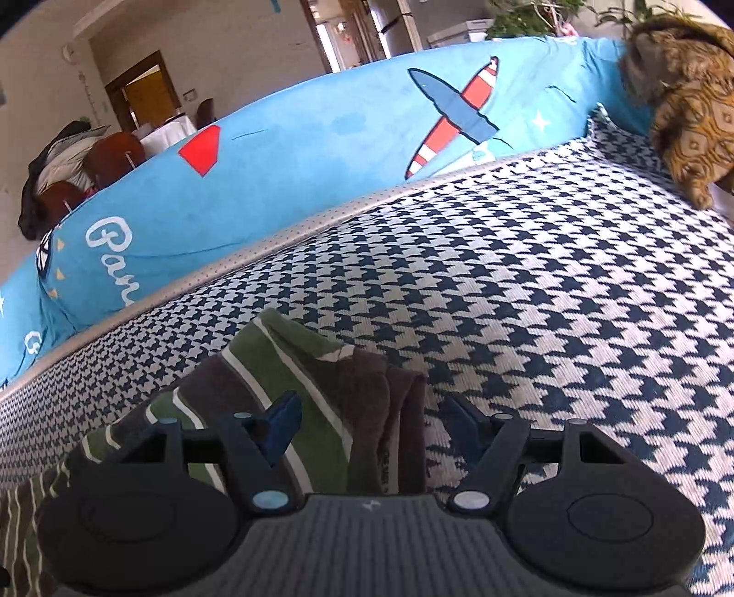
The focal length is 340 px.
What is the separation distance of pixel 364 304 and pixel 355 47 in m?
4.774

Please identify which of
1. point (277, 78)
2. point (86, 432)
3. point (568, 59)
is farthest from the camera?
point (277, 78)

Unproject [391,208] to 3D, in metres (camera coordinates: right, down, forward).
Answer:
(0.023, -0.121, 0.361)

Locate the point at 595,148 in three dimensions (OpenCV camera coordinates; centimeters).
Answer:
(31.8, -24.1, 36.0)

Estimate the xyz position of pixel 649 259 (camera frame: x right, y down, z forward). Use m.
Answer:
(0.202, -0.043, 0.183)

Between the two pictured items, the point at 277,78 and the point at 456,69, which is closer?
the point at 456,69

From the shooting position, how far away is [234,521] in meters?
0.048

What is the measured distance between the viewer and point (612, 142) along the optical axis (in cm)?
35.0

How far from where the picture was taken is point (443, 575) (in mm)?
39

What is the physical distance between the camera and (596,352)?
6.09 inches

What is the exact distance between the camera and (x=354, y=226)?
1.170ft

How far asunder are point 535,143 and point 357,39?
4.489 meters

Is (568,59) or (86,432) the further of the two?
(568,59)

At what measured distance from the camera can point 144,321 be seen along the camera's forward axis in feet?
1.164

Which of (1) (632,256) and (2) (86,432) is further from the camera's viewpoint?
(2) (86,432)

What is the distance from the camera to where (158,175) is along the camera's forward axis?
1.149ft

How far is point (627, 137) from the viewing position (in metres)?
0.325

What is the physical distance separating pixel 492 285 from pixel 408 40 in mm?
2184

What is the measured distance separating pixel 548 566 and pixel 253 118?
1.473 feet

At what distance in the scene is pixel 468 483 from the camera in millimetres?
61

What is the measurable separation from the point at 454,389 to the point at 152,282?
0.414m

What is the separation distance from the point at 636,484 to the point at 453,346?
5.81 inches

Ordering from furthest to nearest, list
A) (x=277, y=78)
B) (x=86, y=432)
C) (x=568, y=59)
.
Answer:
(x=277, y=78) > (x=568, y=59) > (x=86, y=432)
